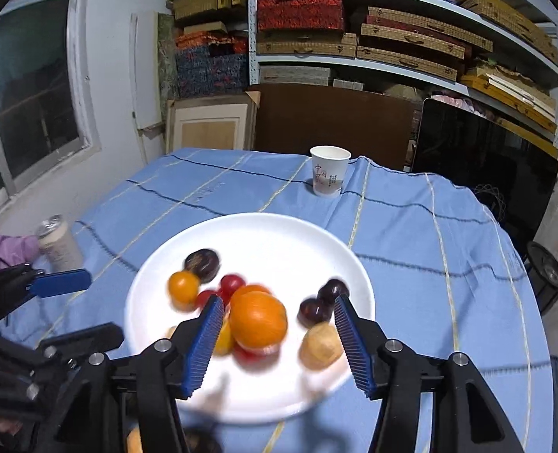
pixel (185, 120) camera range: 1.328 m
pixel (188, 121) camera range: 1.322 m
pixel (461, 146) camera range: 0.867 m
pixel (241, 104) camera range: 1.200 m
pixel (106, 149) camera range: 1.079 m
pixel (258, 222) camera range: 0.324 m
